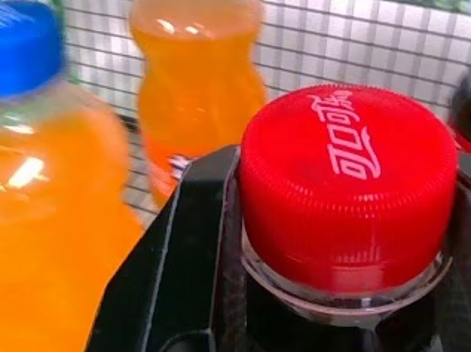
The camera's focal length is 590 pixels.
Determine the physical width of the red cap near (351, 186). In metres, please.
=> Roughly 0.027 metres.
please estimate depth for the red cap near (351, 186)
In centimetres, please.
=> The depth is 7.2 centimetres.
